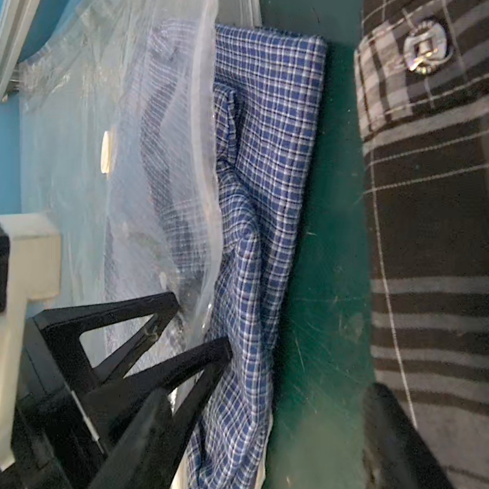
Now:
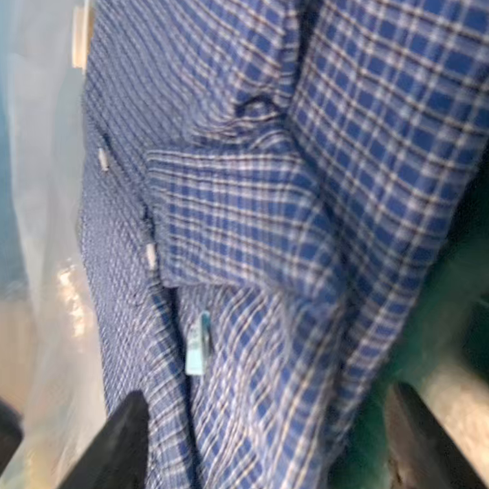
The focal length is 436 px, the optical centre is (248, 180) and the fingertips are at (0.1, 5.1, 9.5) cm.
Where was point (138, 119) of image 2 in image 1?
[149, 190]
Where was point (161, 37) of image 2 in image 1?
[166, 139]
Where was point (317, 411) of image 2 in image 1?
[254, 296]
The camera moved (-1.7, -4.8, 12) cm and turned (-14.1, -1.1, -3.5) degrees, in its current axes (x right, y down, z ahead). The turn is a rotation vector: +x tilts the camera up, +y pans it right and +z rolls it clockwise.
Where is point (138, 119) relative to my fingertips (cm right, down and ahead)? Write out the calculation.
In image 1: (149, 190)
Lens distortion: small, but non-square pixels can throw off triangulation
Estimated depth ≈ 19.1 cm
Right of the camera ≈ -4.9 cm
Down from the camera ≈ -2.5 cm
From the fingertips = (right, down, depth) - fingertips = (-4.9, -2.5, 19.1) - (0.1, 5.1, 9.5) = (-5.0, -7.6, 9.6) cm
Between the fingers? no
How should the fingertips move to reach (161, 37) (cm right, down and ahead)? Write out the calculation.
In image 1: (166, 139)
Lens distortion: small, but non-square pixels can throw off triangulation
Estimated depth ≈ 16.4 cm
Right of the camera ≈ -3.3 cm
Down from the camera ≈ -5.0 cm
From the fingertips = (right, down, depth) - fingertips = (-3.3, -5.0, 16.4) - (0.1, 5.1, 9.5) = (-3.4, -10.1, 6.9) cm
Between the fingers? no
